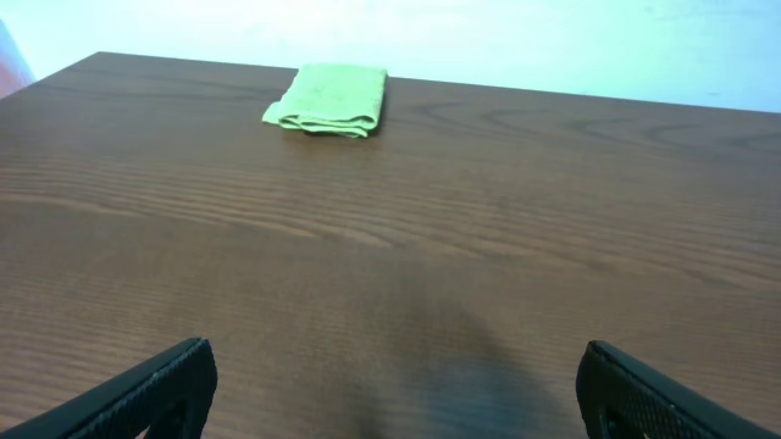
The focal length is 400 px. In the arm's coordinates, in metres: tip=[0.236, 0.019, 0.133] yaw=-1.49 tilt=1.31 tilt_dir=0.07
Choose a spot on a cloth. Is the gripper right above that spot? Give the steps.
Cloth: at (330, 103)
Where the gripper would land: below the picture
Gap right in the picture ~ -0.069 m
Gap up in the picture ~ 0.384 m
Picture right, in the arm's axes = (cos(yaw), sin(yaw)) = (cos(-1.49), sin(-1.49)) = (0.081, -0.997)
Picture up, in the arm's axes = (-sin(yaw), cos(yaw)) = (0.997, 0.081)
Move = gap right * picture right + gap up * picture up = -0.069 * (0.081, -0.997) + 0.384 * (0.997, 0.081) = (0.377, 0.100) m
New position = tip + move = (0.236, 0.019) + (0.377, 0.100) = (0.613, 0.119) m
Length of the move = sqrt(0.377**2 + 0.100**2) = 0.390 m
Lined up (within 0.02 m)? 0.390 >= 0.02, so no
